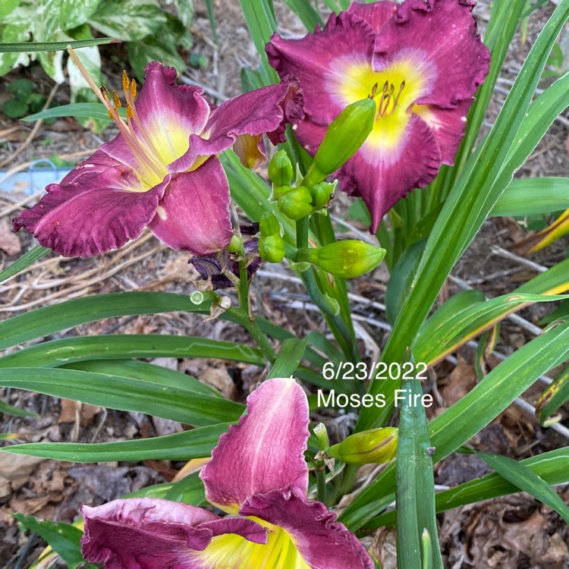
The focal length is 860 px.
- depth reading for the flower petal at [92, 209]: 0.40 metres
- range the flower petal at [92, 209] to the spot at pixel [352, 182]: 0.16 metres
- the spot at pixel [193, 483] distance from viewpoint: 0.51 metres
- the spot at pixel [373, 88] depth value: 0.50 metres
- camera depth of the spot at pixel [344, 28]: 0.48 metres
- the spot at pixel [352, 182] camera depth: 0.49 metres
